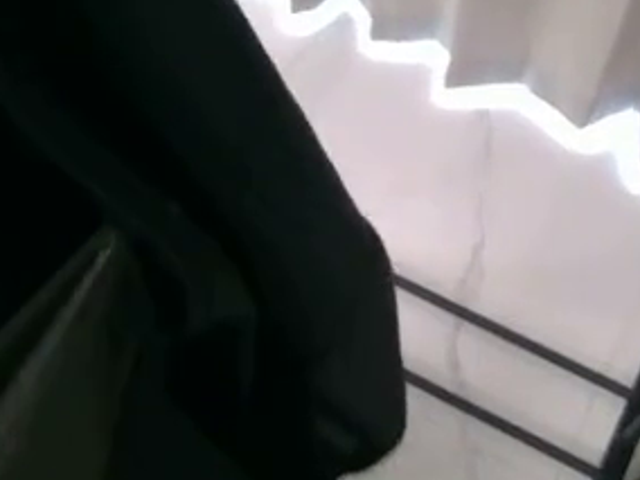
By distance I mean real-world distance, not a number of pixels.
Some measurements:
Please determine how far apart the spot at pixel (582, 19) and the spot at pixel (445, 226) are. Reply in plain English.
39.3 centimeters
what depth is the spot at pixel (560, 309) at
Reply in plain English.
I'd estimate 114.7 centimeters.
Is it more than 50 centimeters from the camera to the spot at pixel (523, 345)?
yes
In this picture, how far from the camera is the spot at pixel (537, 406)? Reply in plain English.
The depth is 108.8 centimeters.
